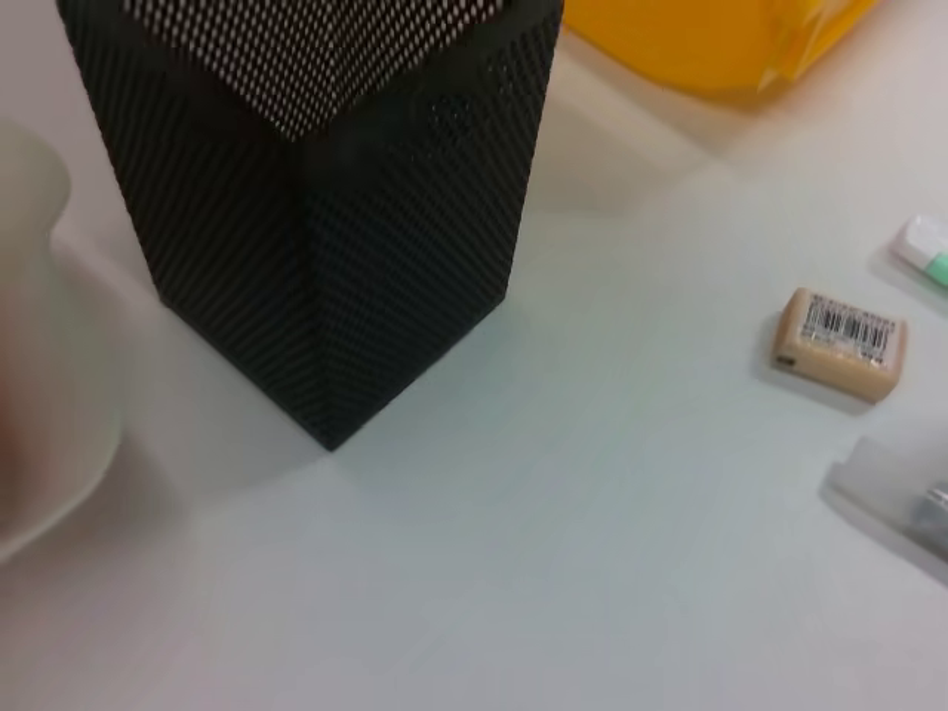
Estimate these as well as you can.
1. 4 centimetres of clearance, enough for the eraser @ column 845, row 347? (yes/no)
yes
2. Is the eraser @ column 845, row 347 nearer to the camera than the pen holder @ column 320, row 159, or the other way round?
pen holder
